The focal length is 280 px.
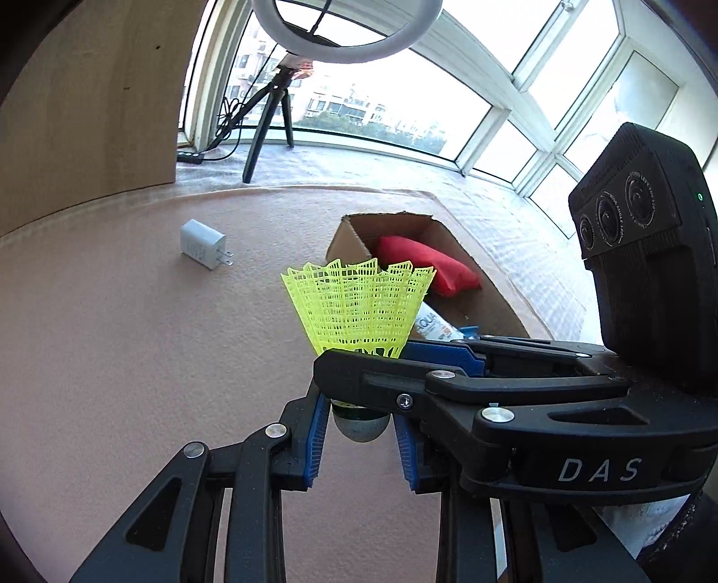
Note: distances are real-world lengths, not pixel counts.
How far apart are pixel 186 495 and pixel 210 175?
0.42m

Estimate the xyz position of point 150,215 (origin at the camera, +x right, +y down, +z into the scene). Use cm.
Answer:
(-25.4, -10.9, 25.0)

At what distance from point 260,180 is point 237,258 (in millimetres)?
177

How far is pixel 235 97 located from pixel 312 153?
0.683 ft

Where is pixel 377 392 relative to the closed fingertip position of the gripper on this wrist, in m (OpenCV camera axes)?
(0.005, -0.009, -0.052)

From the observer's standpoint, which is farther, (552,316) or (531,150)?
(531,150)

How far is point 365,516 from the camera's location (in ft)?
0.56

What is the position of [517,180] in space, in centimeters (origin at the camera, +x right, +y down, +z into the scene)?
(91.5, -73.6, 130.8)

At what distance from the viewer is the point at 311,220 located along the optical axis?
0.36 metres

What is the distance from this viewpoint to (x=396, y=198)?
19.99 inches

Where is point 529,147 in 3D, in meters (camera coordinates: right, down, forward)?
(0.907, -0.852, 1.103)

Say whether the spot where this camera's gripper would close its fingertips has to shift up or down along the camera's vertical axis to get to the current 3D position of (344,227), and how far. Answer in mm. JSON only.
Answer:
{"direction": "up", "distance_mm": 117}

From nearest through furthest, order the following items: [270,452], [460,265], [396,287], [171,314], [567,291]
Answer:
1. [270,452]
2. [396,287]
3. [171,314]
4. [460,265]
5. [567,291]

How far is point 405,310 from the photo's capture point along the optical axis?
4.04 inches

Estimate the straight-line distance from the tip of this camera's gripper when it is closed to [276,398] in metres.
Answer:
0.11

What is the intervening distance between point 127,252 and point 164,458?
0.21 metres

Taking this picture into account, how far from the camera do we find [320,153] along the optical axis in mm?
517

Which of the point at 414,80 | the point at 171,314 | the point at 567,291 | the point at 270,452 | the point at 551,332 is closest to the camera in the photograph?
the point at 270,452

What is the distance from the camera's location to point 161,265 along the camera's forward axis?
0.23 meters

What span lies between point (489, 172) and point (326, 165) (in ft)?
3.33

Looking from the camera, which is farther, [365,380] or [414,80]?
[414,80]

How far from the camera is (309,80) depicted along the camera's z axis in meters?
0.42

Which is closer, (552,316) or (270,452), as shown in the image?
(270,452)

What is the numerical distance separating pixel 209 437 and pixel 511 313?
35.5cm

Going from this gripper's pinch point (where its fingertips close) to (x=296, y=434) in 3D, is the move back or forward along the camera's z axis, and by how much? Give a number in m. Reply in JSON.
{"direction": "back", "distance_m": 0.054}

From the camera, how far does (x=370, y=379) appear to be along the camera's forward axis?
0.08 meters

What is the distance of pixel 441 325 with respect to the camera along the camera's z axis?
250 millimetres
